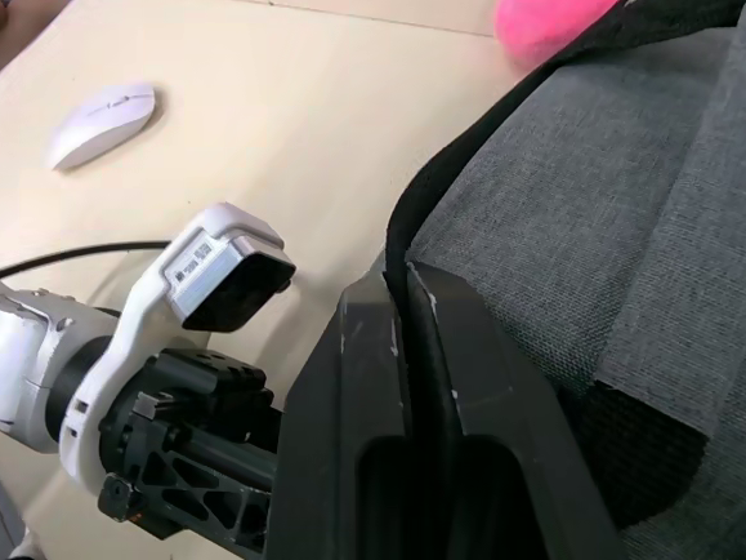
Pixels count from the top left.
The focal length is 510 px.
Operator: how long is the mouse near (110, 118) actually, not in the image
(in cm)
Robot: 10.7 centimetres.
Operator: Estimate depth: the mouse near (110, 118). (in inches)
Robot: 16.1 inches.
